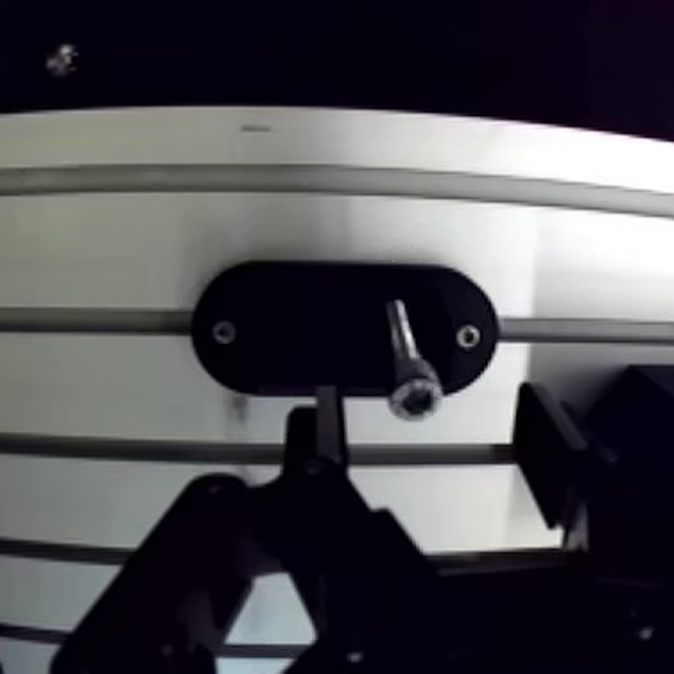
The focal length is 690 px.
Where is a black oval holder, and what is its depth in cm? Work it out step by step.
Position in the image: (346, 328)
Edge pixels: (190, 328), (497, 328)
Span in the image = 497 - 190 = 307 px
True span ≈ 10.4 cm
Depth = focal length · true span / span in the image = 690 · 10.4 / 307 = 23.4 cm
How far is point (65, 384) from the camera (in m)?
0.242
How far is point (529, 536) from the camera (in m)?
0.270
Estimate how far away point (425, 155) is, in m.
0.222
